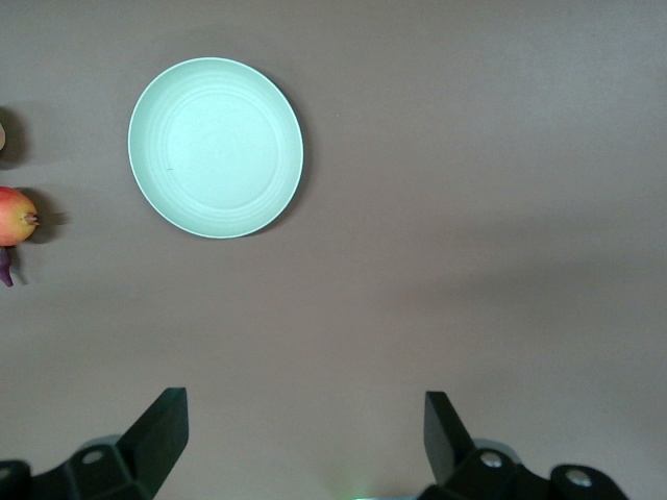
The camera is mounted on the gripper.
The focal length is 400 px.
> Locate the green plate with one point.
216,147
> Measure the straight-line distance from point 434,48 to the red fruit near 16,216.
57.4 cm
